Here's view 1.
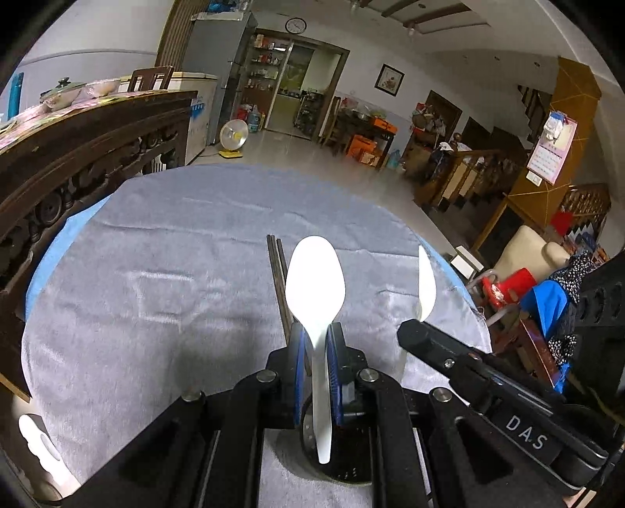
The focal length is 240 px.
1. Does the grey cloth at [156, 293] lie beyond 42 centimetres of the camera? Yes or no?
no
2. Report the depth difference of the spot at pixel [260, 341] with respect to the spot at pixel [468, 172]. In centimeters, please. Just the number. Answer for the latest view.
-232.5
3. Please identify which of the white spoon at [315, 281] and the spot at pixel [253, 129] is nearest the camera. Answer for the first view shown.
white spoon at [315, 281]
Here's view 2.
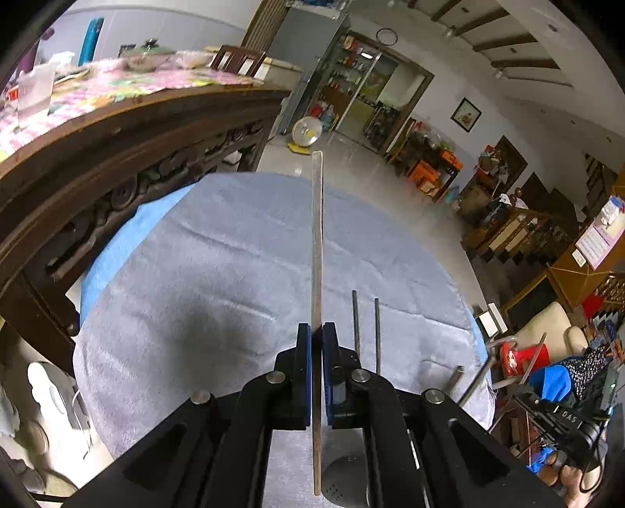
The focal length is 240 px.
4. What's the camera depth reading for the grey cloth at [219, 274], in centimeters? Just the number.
34.2
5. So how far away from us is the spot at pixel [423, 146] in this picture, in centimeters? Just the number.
337.2
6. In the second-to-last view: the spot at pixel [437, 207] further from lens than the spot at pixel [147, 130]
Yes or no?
yes
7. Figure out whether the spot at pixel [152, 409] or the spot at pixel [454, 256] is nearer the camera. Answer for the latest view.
spot at pixel [152, 409]
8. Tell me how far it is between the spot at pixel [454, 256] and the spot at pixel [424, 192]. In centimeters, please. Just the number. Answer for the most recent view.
174.3
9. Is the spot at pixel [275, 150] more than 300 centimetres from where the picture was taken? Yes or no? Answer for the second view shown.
no
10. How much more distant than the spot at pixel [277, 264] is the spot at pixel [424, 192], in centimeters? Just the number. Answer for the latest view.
335.2
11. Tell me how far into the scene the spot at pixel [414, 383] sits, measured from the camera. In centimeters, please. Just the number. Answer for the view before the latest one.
27.6
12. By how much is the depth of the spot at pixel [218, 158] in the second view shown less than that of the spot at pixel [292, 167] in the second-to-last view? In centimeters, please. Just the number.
203.9
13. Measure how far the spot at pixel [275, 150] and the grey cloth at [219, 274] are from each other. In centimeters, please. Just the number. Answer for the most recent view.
227.6
